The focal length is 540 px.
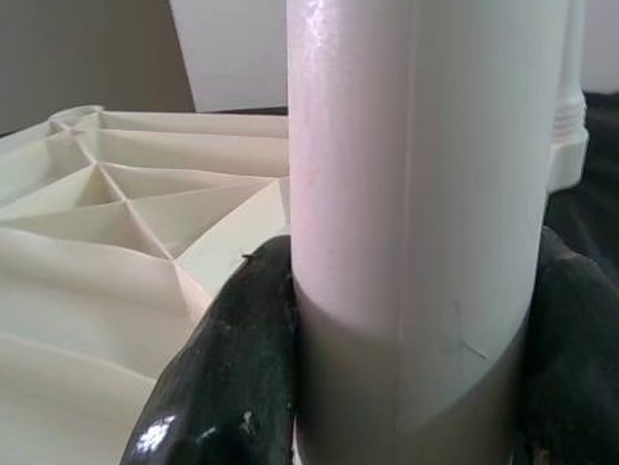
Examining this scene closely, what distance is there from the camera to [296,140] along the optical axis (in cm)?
6.9

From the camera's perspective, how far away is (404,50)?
0.06 m

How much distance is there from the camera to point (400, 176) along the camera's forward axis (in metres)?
0.06

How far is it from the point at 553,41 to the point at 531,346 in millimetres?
38

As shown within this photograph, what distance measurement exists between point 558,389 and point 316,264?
0.106 feet

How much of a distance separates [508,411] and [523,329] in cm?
1.2

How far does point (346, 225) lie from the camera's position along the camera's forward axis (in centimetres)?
6.4

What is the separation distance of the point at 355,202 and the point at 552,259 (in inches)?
1.18

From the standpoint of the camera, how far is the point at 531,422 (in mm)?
65

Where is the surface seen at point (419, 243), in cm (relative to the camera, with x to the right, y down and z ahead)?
(1.3, 0.1, 6.1)

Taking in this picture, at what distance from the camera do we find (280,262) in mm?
79

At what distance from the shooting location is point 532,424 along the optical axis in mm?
64

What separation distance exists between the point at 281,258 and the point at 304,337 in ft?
0.04

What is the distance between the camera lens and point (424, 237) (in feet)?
0.20

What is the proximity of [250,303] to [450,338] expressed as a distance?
1.02 inches

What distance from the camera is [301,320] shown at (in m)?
0.07

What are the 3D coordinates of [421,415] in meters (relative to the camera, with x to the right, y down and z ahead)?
(0.014, 0.023, 0.067)

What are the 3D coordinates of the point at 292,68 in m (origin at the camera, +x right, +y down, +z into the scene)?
(-0.002, -0.021, 0.067)
